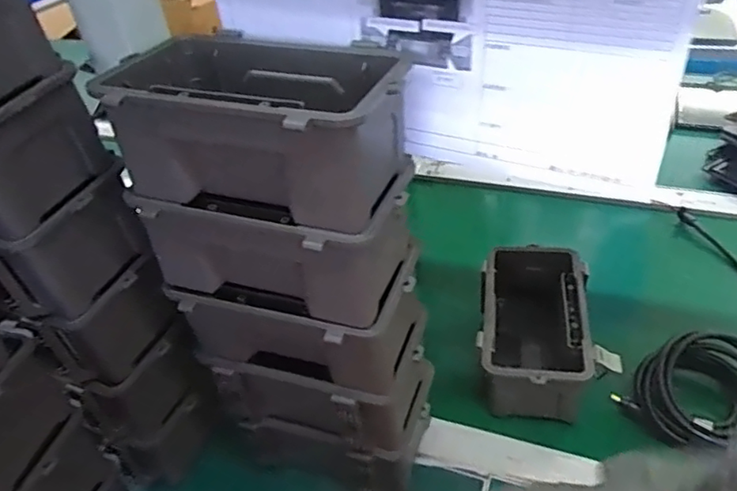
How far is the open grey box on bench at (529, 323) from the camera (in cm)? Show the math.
Endpoints: (533, 245), (548, 420)
Real span ≈ 18.3 cm
Span in the image = √((548 − 533)² + (420 − 245)²) = 176 px
Focal length ≈ 600 px
Distance from the camera = focal length × real span ÷ span in the image = 600 × 18.3 ÷ 176 = 62.4 cm
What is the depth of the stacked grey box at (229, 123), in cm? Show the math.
Endpoints: (86, 88), (403, 112)
Real span ≈ 19.8 cm
Span in the image = √((403 − 86)² + (112 − 88)²) = 318 px
Distance from the camera = focal length × real span ÷ span in the image = 600 × 19.8 ÷ 318 = 37.4 cm
